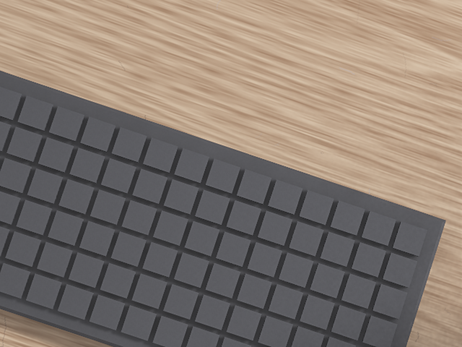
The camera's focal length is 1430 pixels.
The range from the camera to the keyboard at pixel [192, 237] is 32.3 inches.
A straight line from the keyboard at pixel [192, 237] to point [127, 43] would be 4.8 inches long.
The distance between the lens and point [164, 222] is 32.3 inches.
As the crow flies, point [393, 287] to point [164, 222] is 5.4 inches.
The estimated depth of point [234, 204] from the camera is 32.4 inches.
